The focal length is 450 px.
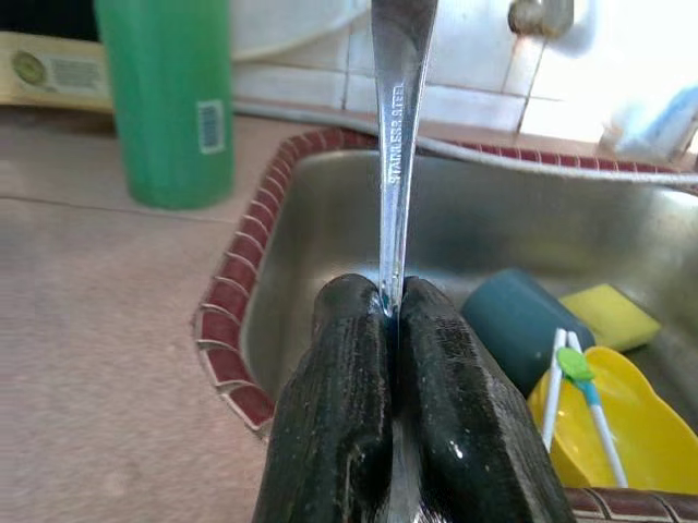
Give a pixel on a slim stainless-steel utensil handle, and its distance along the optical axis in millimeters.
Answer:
(395, 163), 92 millimeters

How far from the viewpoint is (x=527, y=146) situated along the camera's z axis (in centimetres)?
43.5

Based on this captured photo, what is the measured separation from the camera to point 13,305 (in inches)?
6.41

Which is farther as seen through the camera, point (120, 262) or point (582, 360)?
point (582, 360)

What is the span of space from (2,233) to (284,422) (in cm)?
20.8

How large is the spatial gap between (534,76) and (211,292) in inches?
16.03

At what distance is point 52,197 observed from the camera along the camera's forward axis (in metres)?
0.23

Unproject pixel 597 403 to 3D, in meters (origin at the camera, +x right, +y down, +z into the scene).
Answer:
(0.146, 0.086, 0.260)

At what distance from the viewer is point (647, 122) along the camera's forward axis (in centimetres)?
40.6

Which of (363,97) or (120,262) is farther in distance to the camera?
(363,97)

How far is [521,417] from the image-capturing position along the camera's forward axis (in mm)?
60

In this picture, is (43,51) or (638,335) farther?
(638,335)

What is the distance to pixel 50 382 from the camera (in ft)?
0.45

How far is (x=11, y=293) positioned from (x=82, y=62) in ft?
0.58

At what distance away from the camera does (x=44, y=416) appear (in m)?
0.13

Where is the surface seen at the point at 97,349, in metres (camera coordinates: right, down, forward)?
(-0.086, 0.031, 0.149)

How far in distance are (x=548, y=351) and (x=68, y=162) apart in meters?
0.35

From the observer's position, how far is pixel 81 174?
260mm
